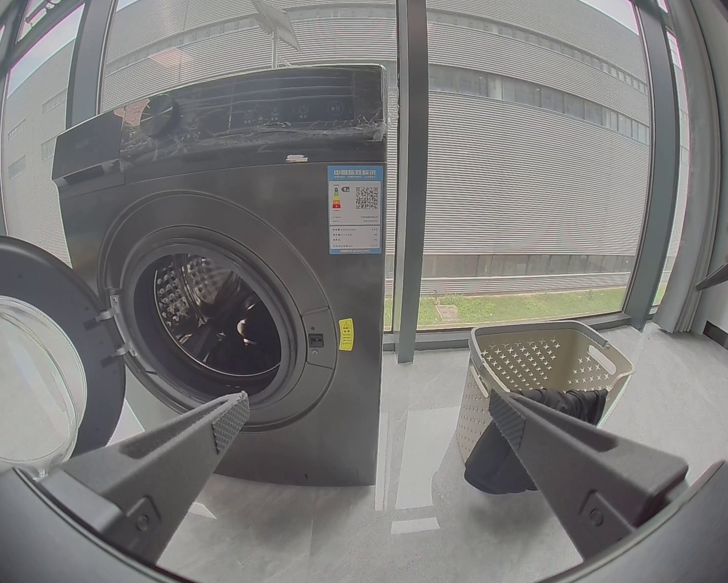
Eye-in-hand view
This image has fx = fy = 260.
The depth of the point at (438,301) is 109.3 centimeters.
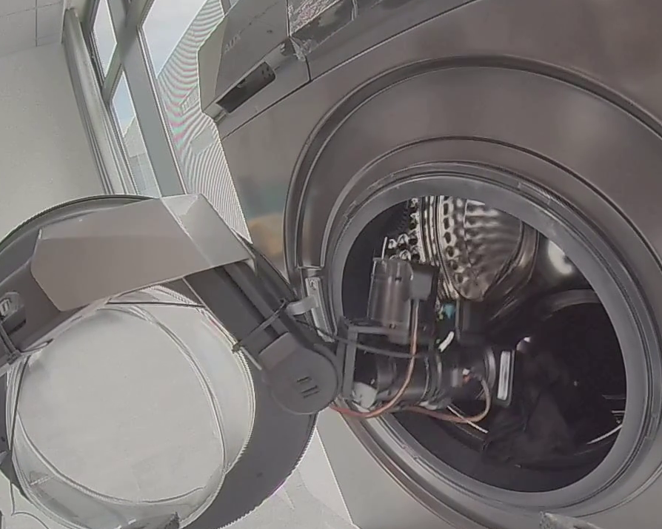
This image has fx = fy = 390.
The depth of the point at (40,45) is 309.3 centimeters.
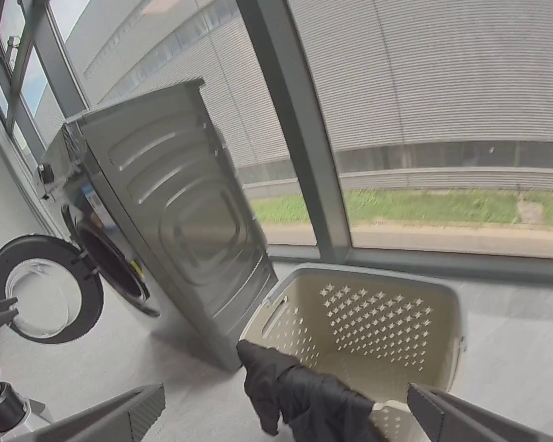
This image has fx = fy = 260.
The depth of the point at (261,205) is 122.8 centimeters.
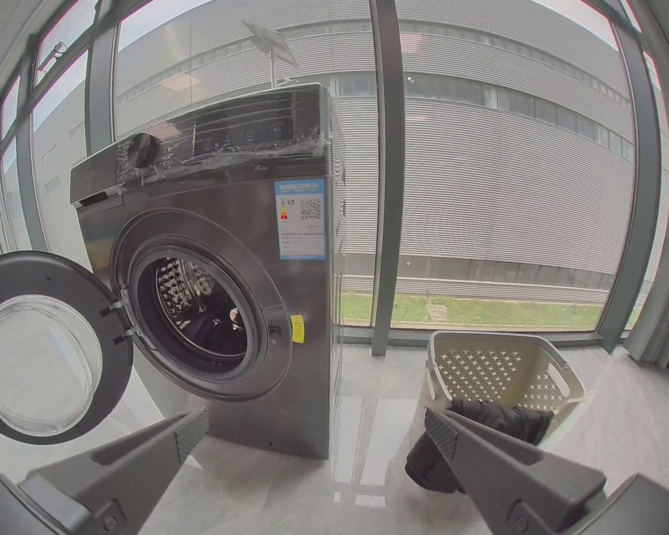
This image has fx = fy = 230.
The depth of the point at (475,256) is 94.2 centimeters.
